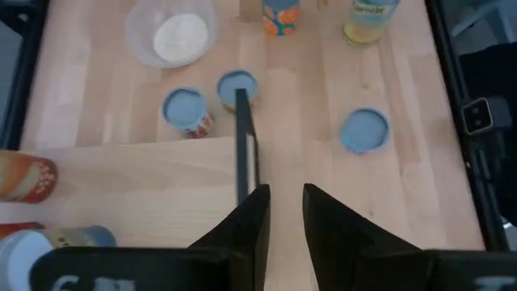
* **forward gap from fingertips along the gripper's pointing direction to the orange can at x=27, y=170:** 0.201m
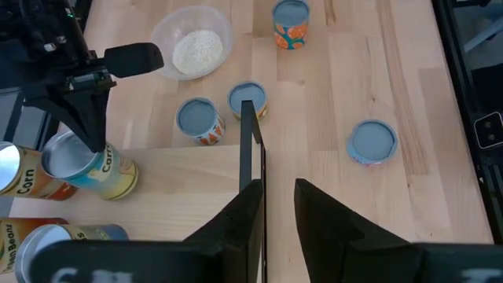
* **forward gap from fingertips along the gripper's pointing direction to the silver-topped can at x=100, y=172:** 0.182m
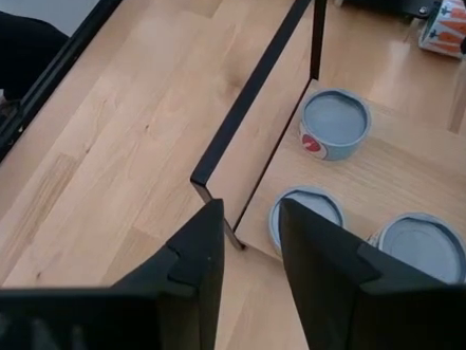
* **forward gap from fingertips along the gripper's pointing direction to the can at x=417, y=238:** 0.122m
